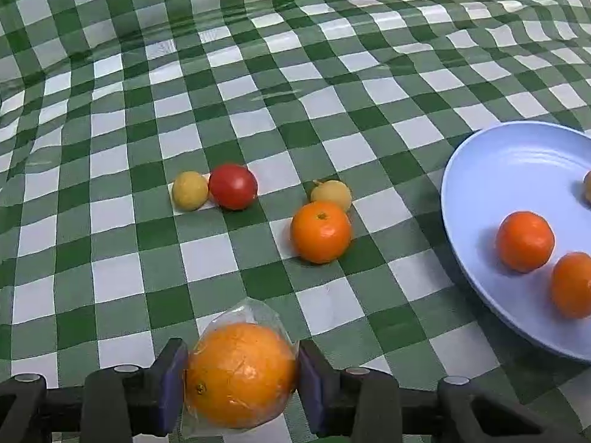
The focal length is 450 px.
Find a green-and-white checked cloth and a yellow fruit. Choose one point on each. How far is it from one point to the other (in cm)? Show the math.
Green-and-white checked cloth: pixel (142, 8), depth ≈ 44.9 cm
Yellow fruit: pixel (190, 189), depth ≈ 31.0 cm
Gap across the image ≈ 23.7 cm
Depth gap = 44.9 − 31.0 = 13.9 cm
Straight-line distance = √(gap across the image² + depth gap²) = √(23.7² + 13.9²) = 27.5 cm
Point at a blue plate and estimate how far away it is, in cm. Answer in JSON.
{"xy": [507, 167], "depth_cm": 29.6}
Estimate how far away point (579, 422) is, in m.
0.183
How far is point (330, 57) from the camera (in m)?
0.417
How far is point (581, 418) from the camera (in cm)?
18.4
